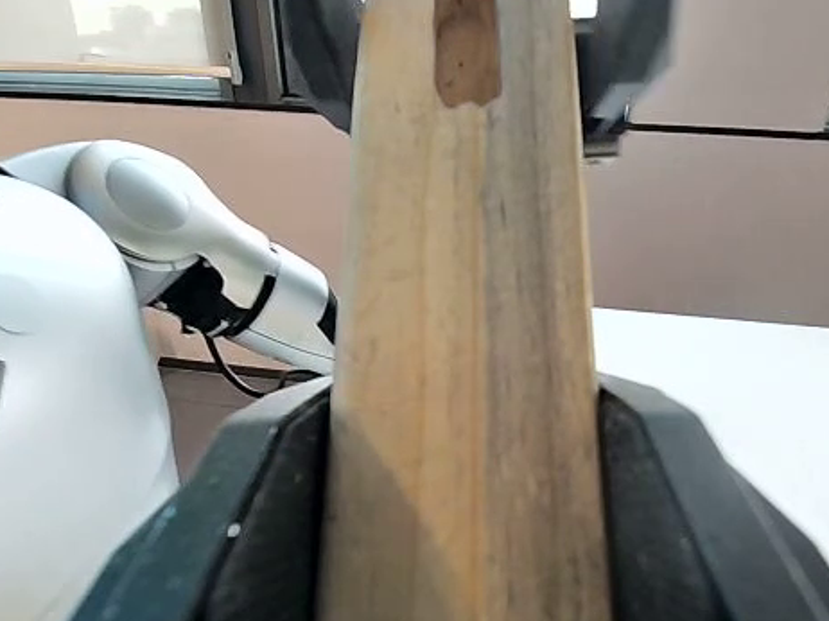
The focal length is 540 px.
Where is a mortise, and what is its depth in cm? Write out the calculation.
Position in the image: (467, 29)
Edges: (433, 34), (497, 31)
Apparent size = √((497 - 433)² + (34 - 31)²) = 64 px
Physical size ≈ 1.2 cm
Depth = focal length · physical size / apparent size = 540 · 1.2 / 64 = 10.1 cm
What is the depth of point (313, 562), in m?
0.078
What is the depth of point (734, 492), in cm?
6.1
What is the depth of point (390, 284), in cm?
8.9
